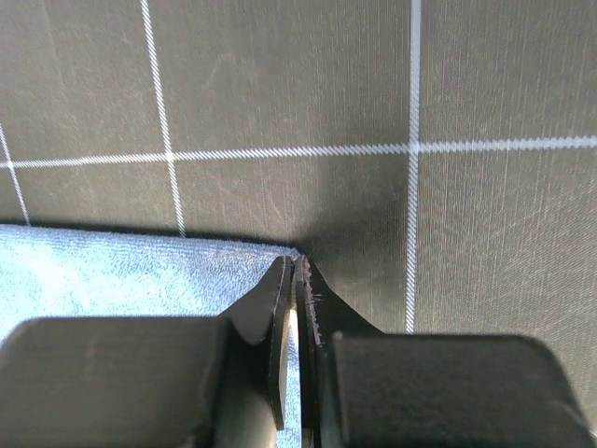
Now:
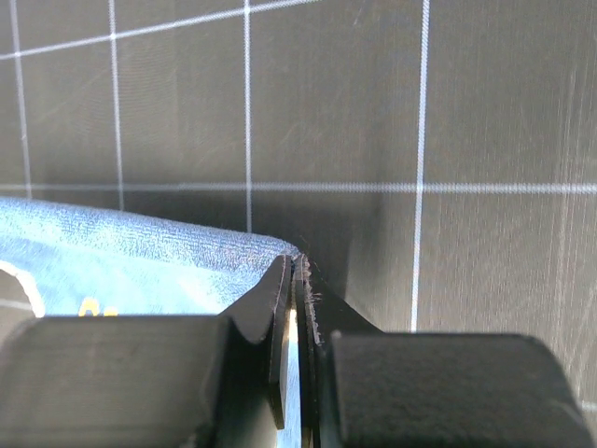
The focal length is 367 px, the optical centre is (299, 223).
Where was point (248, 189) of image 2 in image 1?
[170, 161]
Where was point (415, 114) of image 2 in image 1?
[405, 27]
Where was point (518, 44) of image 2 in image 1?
out of view
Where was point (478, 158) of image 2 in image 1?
[508, 97]
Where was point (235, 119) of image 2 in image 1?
[136, 55]
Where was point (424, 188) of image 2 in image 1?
[420, 148]
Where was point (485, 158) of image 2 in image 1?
[520, 96]
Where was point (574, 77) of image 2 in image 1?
out of view
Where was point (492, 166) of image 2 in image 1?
[532, 110]
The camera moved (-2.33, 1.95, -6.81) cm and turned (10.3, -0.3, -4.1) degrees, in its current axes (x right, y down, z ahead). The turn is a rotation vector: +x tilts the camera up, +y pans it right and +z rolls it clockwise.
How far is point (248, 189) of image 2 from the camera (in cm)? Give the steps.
In image 1: (170, 161)
Lens distortion: small
Without the rotation = (170, 161) rotated by (-10.3, 0.3, 4.1) degrees = (177, 219)
Parallax in x = 177 - 248 = -71 px
Pixels from centre = 177 - 299 = -122 px
Depth = (focal length * move right - pixels from centre * move ahead) / parallax = (367 * (-2.33) - (-122) * (-6.81)) / (-71) = (-855.11 - 830.82) / (-71) = -1685.93 / (-71) = 23.7 cm
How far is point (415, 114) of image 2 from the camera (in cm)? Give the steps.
In image 1: (405, 27)
Lens distortion: small
Without the rotation = (405, 27) rotated by (-10.3, 0.3, 4.1) degrees = (410, 112)
Parallax in x = 410 - 415 = -5 px, too small to triangulate
Depth by eye: about 19.4 cm
